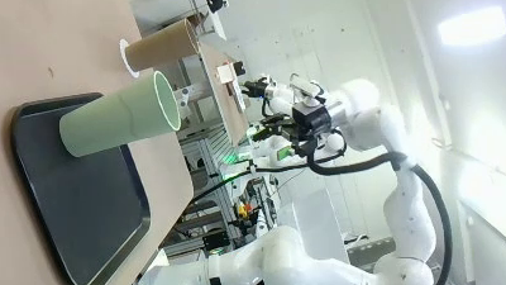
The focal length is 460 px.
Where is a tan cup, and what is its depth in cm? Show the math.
Pixel: (175, 43)
Opposite edges: (156, 34), (166, 64)
Size in the image = √((166 − 156)² + (64 − 34)²) = 32 px
Physical size ≈ 7.2 cm
Distance = focal length × physical size / size in the image = 460 × 7.2 / 32 = 103.5 cm
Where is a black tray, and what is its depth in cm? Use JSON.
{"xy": [90, 202], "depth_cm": 66.8}
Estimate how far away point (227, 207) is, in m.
2.52
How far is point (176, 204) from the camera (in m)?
1.07
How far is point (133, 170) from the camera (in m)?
0.84
